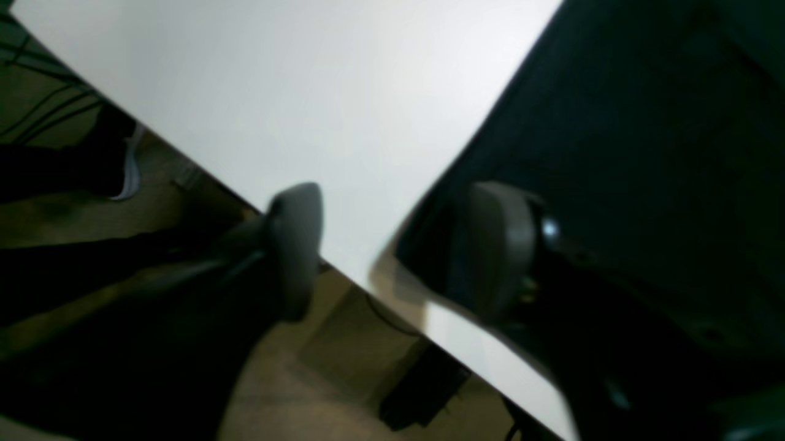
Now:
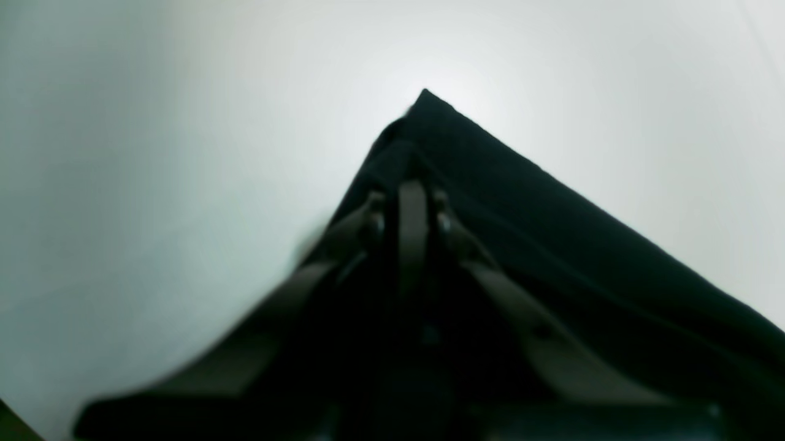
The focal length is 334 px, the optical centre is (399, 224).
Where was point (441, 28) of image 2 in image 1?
out of view
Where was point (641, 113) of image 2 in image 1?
out of view
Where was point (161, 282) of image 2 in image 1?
[356, 104]
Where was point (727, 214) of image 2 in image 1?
out of view
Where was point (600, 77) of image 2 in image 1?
out of view
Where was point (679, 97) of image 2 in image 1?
out of view
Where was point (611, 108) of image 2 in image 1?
out of view
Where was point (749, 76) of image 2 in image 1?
out of view
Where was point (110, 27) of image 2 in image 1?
out of view
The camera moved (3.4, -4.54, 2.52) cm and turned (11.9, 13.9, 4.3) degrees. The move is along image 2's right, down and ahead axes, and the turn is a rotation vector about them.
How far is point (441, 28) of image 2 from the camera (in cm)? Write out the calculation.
Match in image 1: out of view, so can't triangulate
Depth by eye: about 18.2 cm
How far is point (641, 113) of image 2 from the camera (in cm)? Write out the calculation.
Match in image 1: out of view, so can't triangulate
Depth by eye: about 20.2 cm
